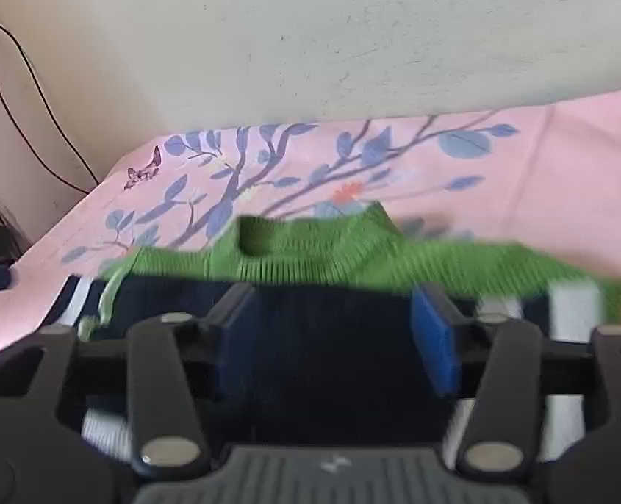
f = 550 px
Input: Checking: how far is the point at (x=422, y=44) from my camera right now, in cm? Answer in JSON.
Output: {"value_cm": 41.5}
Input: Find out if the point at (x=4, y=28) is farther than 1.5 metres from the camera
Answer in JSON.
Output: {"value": false}
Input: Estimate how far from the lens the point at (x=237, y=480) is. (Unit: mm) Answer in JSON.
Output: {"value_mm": 57}
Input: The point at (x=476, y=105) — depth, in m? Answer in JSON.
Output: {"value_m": 0.432}
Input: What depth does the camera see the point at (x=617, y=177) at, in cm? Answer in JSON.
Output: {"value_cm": 30.5}
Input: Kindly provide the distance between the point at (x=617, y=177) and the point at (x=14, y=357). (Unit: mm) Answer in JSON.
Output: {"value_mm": 335}
